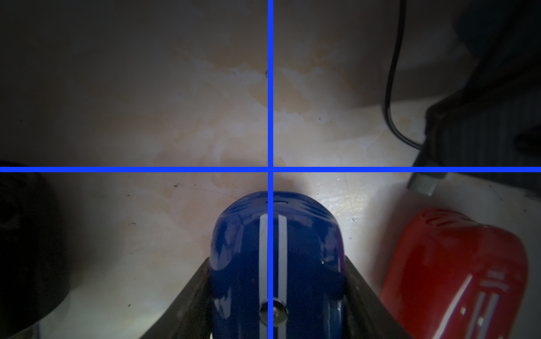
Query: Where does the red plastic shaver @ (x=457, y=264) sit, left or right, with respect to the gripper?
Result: right
